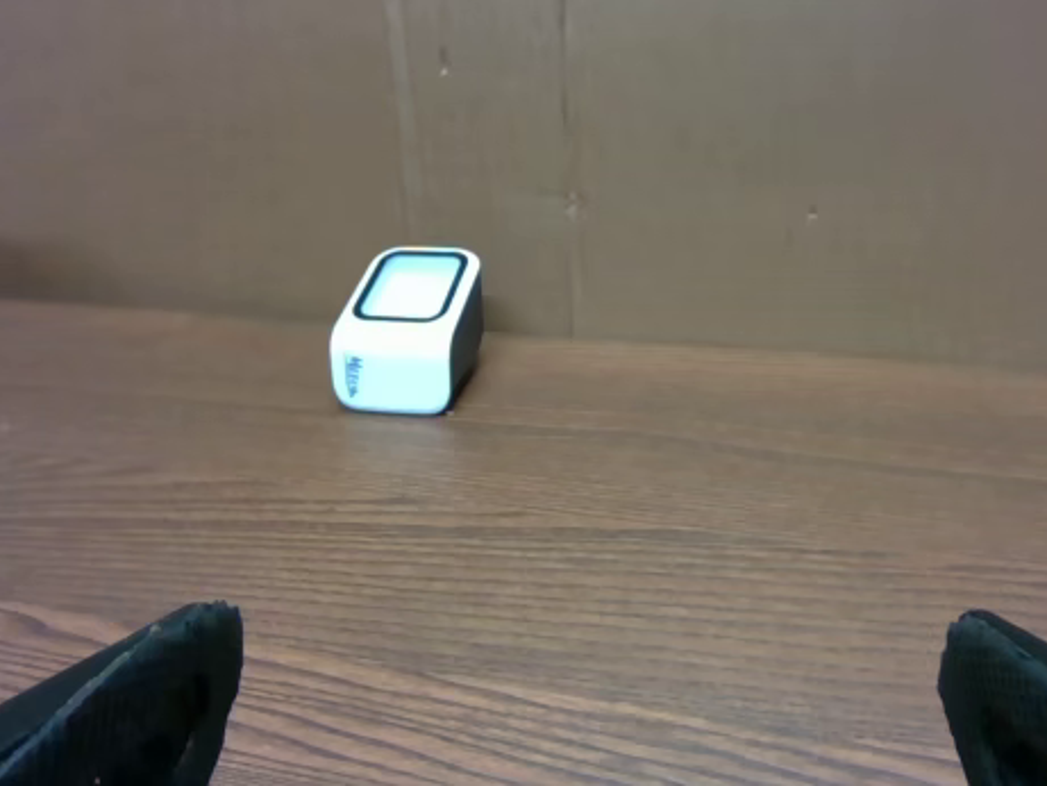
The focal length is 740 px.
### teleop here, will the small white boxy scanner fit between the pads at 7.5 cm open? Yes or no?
no

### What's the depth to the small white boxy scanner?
Its depth is about 52.0 cm.

